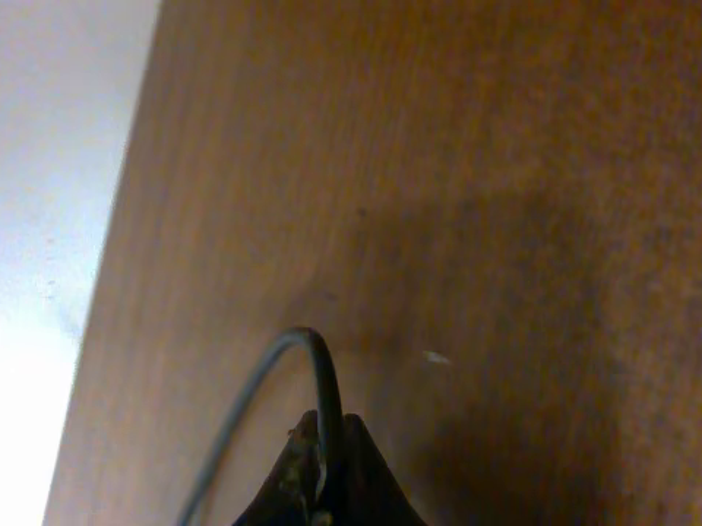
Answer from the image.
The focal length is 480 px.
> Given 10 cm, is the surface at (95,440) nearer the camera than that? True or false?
False
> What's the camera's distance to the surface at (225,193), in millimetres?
Maybe 189 mm.
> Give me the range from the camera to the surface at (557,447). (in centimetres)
Approximately 7.9 cm.
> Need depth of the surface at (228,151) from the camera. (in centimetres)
Somewhere near 19.3 cm.
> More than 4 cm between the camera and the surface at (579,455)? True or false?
True
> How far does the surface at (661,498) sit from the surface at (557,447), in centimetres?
Straight line: 1.5 cm.
